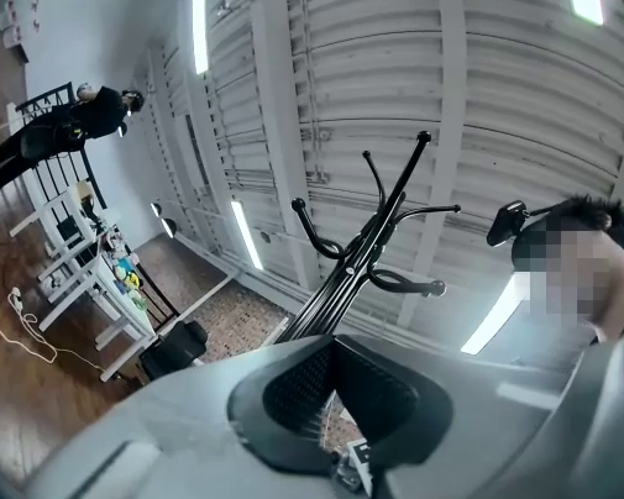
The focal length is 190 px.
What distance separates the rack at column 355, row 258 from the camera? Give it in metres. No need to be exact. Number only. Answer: 0.3
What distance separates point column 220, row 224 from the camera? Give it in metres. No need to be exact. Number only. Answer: 4.3
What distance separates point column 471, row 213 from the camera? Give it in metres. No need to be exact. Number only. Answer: 1.3
